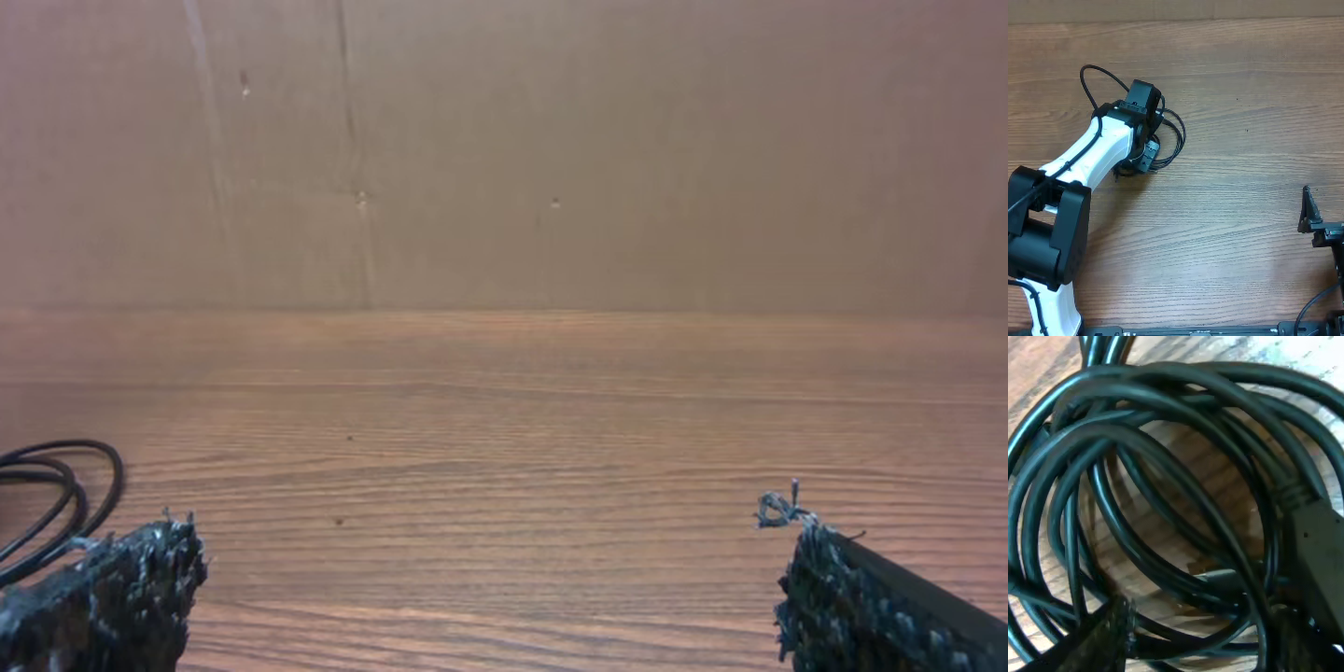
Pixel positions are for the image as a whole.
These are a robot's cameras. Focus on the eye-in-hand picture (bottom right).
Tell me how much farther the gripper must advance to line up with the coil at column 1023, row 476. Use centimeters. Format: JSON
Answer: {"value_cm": 1.4}
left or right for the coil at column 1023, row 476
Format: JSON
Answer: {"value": "left"}
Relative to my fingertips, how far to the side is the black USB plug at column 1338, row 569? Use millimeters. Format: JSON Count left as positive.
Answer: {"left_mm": -33}
